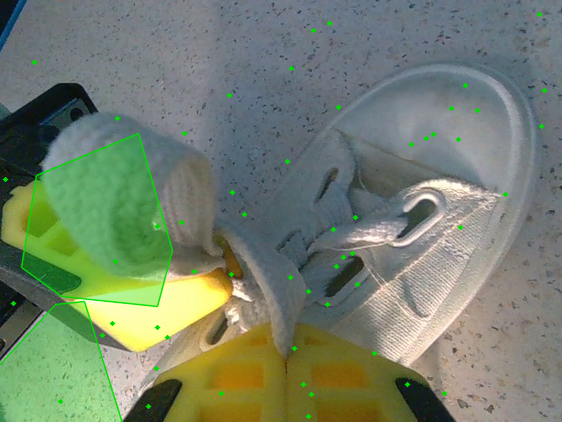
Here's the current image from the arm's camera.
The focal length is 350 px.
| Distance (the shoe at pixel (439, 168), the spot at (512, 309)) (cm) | 7.3 |
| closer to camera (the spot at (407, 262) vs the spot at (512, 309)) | spot at (407, 262) |
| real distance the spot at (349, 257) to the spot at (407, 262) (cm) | 1.9 |
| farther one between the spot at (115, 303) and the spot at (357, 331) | spot at (357, 331) |
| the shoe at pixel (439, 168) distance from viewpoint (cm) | 11.9 |
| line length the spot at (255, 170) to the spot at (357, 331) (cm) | 13.1 |
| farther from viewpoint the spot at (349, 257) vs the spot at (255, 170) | spot at (255, 170) |
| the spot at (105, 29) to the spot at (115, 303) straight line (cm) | 35.8 |
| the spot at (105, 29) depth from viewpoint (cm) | 34.3 |
